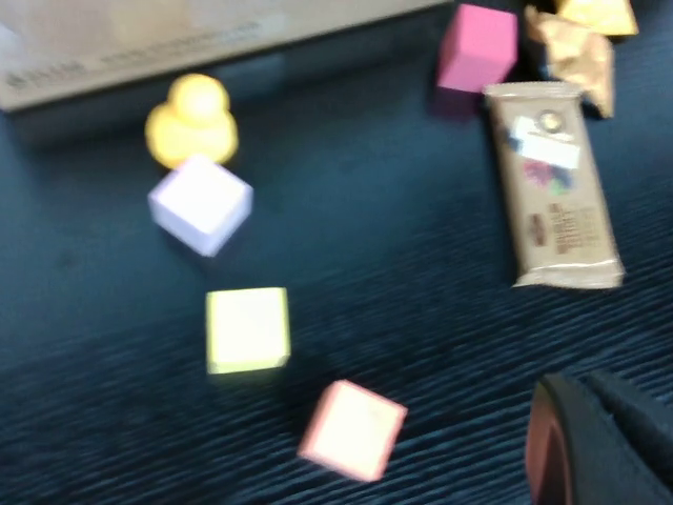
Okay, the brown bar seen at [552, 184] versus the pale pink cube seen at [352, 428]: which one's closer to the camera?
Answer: I'd say the pale pink cube.
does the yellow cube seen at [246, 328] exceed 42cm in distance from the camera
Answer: No
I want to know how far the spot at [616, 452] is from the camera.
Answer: I'd say 8.4cm.
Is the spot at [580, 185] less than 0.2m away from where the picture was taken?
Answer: No
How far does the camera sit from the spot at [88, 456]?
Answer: I'd estimate 31.6cm.
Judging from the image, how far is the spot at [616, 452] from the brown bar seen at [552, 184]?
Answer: Somewhere around 33.3cm.
